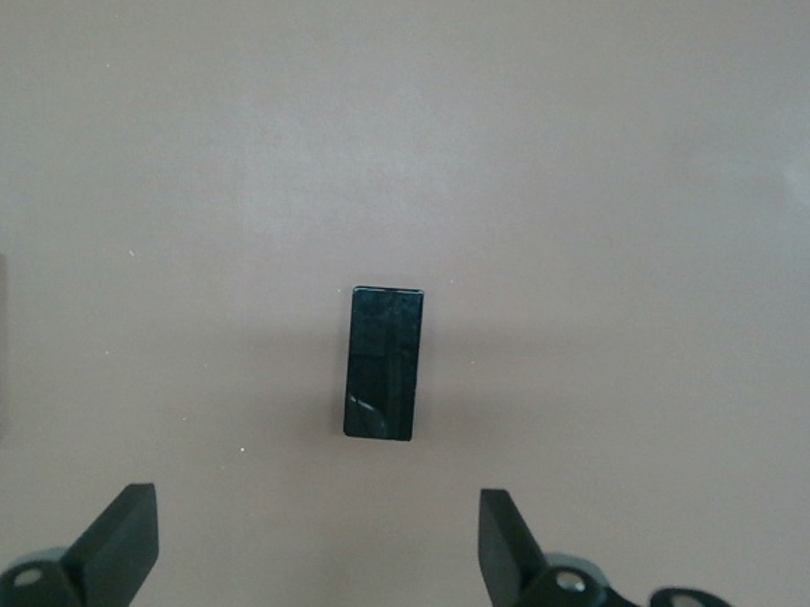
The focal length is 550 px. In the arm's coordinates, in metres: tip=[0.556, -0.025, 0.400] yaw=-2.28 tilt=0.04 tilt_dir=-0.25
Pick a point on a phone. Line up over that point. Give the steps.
Phone: at (385, 362)
Spot straight below the gripper: (351, 327)
Error right in the image ≈ 0.033 m
Error up in the image ≈ -0.037 m
Image right, in the arm's axes = (cos(yaw), sin(yaw)) = (cos(-2.28), sin(-2.28)) = (-0.651, -0.759)
Image up, in the arm's axes = (-sin(yaw), cos(yaw)) = (0.759, -0.651)
Move = error right × image right + error up × image up = 0.033 × (-0.651, -0.759) + (-0.037) × (0.759, -0.651) = (-0.050, -0.001) m
New position = tip + move = (0.556, -0.025) + (-0.050, -0.001) = (0.506, -0.026) m
Length of the move = √((-0.050)² + (-0.001)²) = 0.050 m
Lined up to begin with (within 0.02 m)? 0.050 ≥ 0.02, so no
